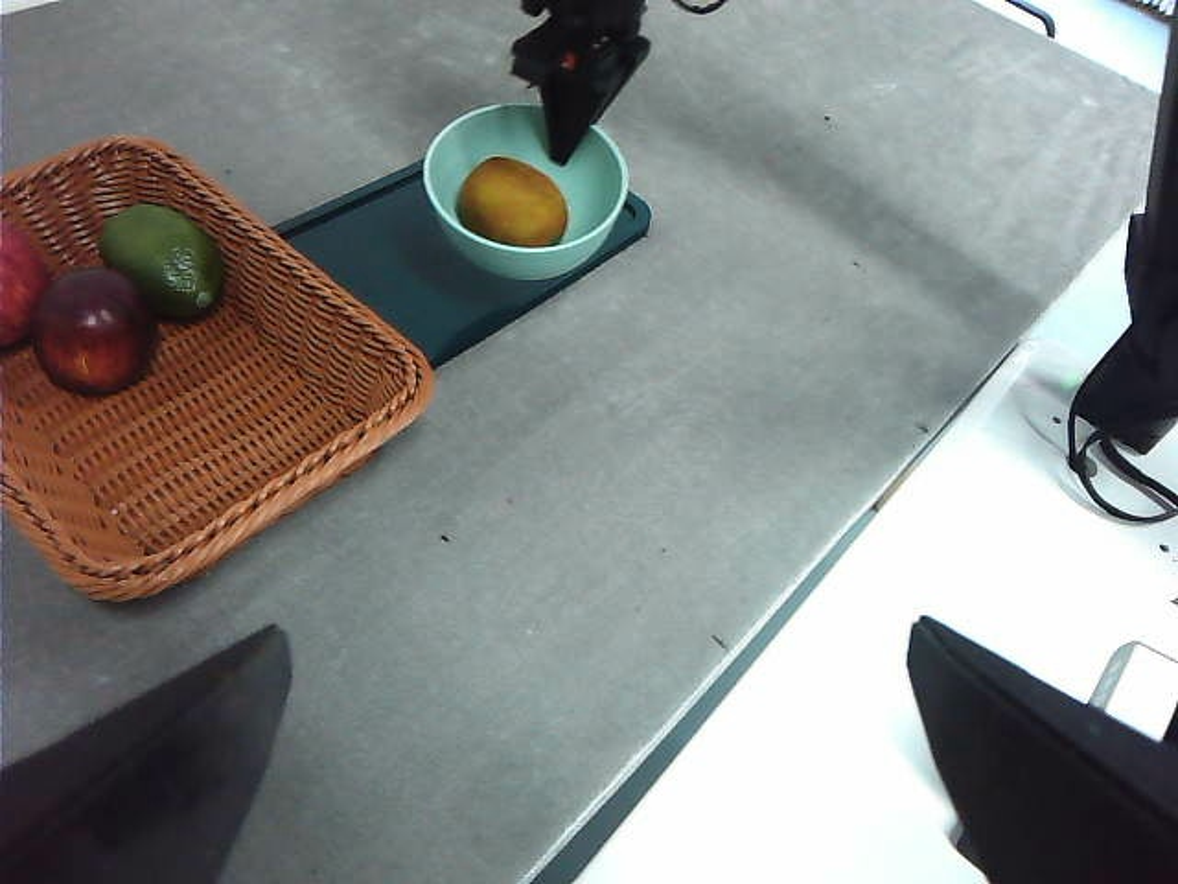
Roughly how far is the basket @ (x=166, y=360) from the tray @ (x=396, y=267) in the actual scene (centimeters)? 15.8 centimeters
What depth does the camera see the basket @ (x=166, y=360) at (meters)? 0.490 meters
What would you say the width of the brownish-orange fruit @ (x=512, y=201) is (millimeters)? 73 millimeters
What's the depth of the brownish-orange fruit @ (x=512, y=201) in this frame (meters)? 0.548 meters
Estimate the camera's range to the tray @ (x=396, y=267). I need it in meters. 0.574 meters
